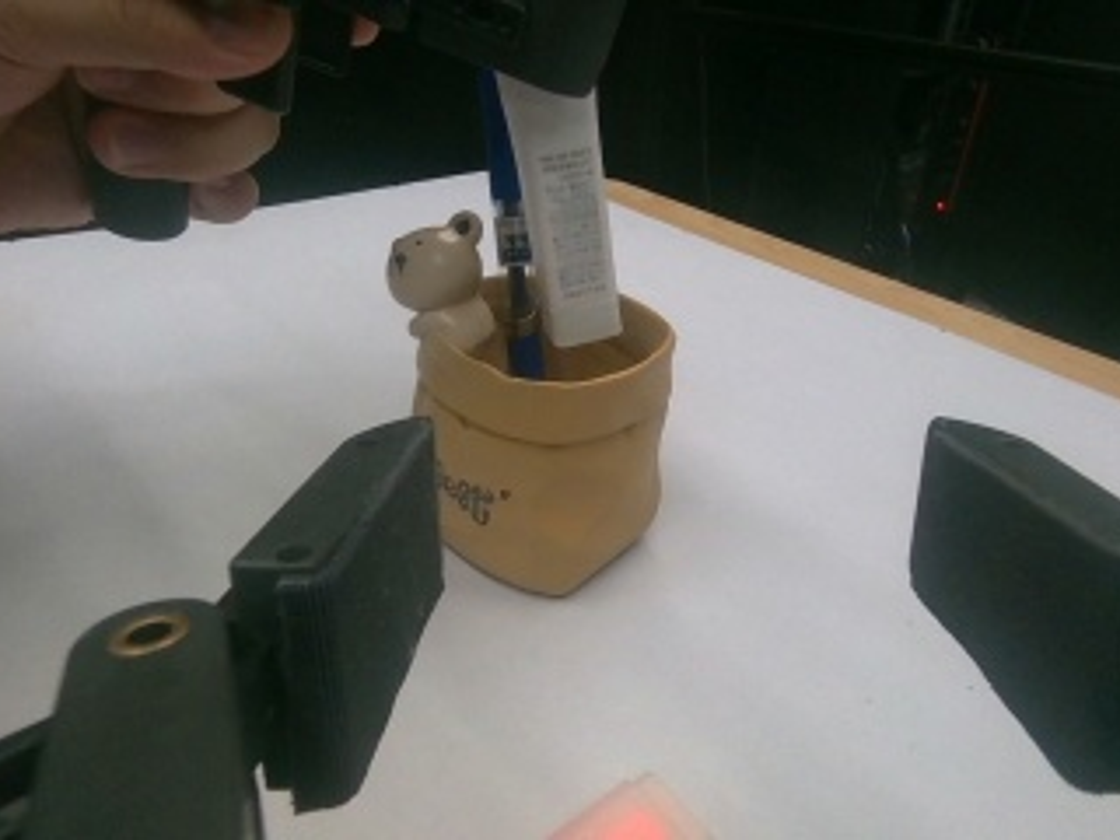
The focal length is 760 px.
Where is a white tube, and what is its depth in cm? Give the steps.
Pixel: (551, 120)
Opposite edges: (526, 212), (602, 197)
Size in pixels = √((602 - 526)² + (212 - 197)²) = 77 px
Real size ≈ 2.0 cm
Distance = focal length × real size / size in pixels = 760 × 2.0 / 77 = 19.7 cm
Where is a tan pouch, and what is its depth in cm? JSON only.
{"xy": [547, 446], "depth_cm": 20.8}
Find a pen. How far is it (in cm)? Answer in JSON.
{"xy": [516, 253], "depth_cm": 21.8}
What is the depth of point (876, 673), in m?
0.221
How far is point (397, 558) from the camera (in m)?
0.083
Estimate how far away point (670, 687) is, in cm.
21.3
